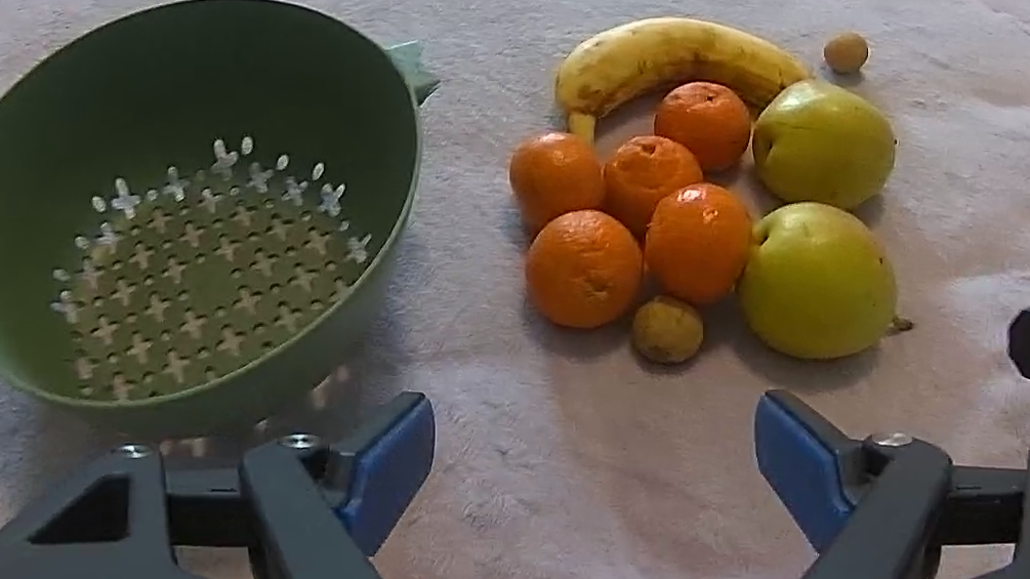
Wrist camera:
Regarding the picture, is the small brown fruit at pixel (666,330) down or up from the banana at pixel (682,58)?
down

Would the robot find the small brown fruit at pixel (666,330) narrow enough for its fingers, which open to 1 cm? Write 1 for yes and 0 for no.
0

